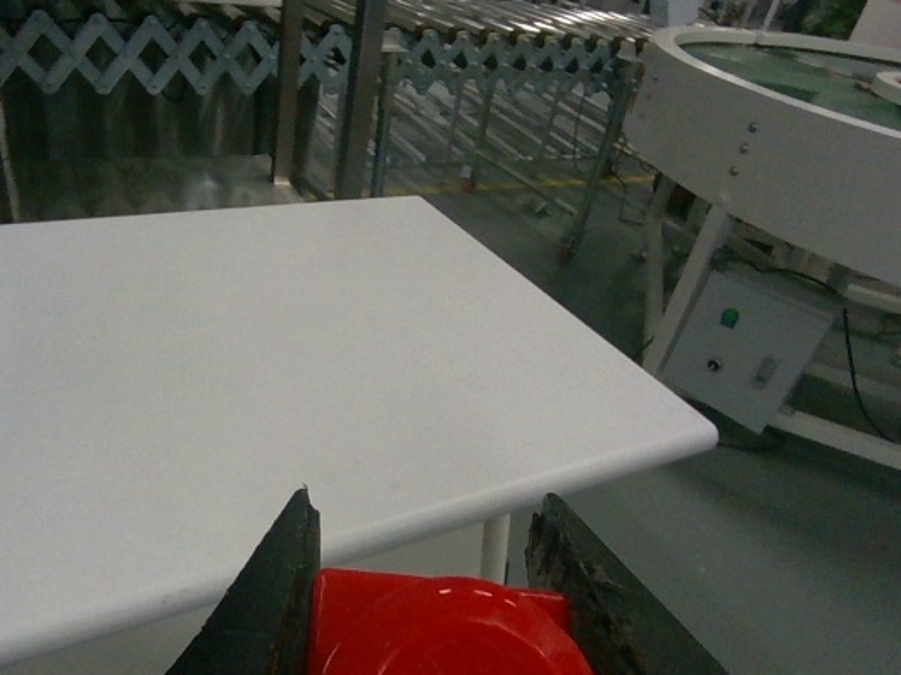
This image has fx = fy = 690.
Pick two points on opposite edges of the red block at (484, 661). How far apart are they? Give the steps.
Physical span ≈ 3.1 cm
Endpoints: (307, 661), (586, 661)
Span in pixels = 586 - 307 = 279 px
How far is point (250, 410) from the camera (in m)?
0.51
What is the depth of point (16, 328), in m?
0.56
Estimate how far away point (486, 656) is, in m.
0.07
